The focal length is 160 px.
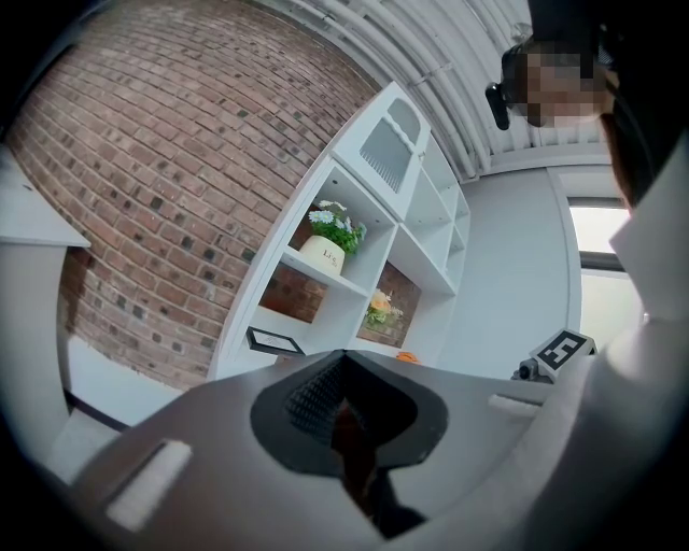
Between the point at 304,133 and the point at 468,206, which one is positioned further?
the point at 468,206

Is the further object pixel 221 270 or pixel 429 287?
pixel 429 287

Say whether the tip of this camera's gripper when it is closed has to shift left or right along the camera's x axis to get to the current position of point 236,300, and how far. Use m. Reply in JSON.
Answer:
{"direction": "left", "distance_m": 0.278}

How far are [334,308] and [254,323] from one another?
26.8cm

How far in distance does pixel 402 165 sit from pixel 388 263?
0.569 m

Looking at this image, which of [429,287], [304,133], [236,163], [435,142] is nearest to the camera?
[236,163]

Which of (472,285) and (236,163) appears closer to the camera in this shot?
(236,163)

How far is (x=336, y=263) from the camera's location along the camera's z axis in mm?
429

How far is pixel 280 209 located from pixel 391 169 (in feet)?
1.399

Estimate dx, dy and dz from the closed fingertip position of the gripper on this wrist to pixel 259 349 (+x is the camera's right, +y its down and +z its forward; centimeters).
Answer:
(-20.9, 13.0, 23.2)

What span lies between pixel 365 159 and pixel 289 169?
358 mm

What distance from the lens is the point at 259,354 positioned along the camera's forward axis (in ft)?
1.082

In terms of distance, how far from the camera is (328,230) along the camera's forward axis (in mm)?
423

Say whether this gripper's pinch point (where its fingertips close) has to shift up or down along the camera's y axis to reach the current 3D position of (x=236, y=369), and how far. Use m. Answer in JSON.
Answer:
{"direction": "down", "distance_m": 0.126}

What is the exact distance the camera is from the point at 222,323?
1.614ft

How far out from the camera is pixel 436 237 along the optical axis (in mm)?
816

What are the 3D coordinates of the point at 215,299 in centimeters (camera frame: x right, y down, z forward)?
(-44.8, 9.6, 47.8)

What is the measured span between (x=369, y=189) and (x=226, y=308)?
611 millimetres

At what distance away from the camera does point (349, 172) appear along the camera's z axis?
384mm

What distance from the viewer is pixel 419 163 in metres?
0.544

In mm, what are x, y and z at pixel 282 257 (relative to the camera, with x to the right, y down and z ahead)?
(-159, -38, 403)

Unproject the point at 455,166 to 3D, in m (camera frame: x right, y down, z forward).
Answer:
(1.079, -1.030, 1.226)

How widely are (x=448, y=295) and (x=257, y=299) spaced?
1.038 meters

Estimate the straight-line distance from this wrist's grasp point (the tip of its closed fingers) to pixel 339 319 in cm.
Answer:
39.5

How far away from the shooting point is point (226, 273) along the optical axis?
0.496m

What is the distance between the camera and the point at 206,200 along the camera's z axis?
43.0cm

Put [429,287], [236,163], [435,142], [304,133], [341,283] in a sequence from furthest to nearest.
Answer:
[429,287], [435,142], [304,133], [236,163], [341,283]
